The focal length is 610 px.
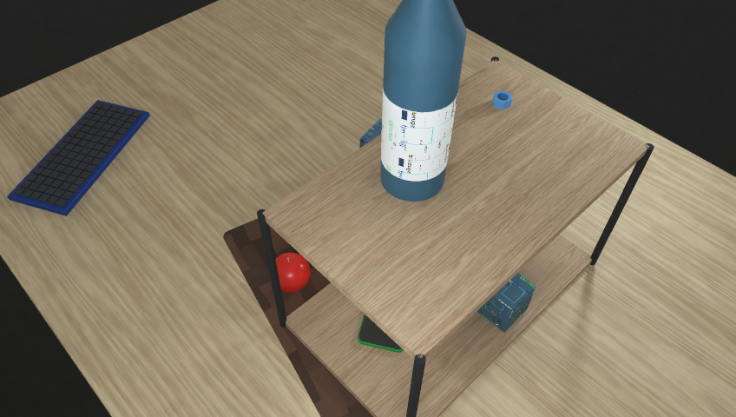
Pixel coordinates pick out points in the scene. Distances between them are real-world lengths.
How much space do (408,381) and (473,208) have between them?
0.309 m

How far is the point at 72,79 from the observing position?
142.7cm

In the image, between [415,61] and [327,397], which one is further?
[327,397]

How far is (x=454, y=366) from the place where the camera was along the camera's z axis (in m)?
0.956

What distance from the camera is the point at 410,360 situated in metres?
0.962

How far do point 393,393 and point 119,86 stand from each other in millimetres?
962

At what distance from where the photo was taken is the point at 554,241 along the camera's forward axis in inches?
43.85

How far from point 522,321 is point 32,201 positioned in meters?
0.931

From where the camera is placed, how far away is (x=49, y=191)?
3.873ft

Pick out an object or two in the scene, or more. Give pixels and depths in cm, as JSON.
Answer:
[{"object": "keyboard", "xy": [79, 158], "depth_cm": 123.8}, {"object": "nut", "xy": [502, 100], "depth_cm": 92.3}]

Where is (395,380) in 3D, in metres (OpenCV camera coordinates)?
(0.042, 0.264, 0.941)

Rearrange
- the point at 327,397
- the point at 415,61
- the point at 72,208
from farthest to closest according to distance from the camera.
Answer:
the point at 72,208 > the point at 327,397 > the point at 415,61

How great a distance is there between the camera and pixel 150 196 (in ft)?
3.924

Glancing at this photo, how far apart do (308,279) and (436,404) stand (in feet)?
0.966

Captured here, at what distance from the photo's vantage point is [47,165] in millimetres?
1226

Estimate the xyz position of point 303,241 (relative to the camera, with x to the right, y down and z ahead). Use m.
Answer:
(-0.081, 0.042, 0.766)

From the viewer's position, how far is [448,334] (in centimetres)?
69.1

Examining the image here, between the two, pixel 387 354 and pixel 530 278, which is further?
pixel 530 278
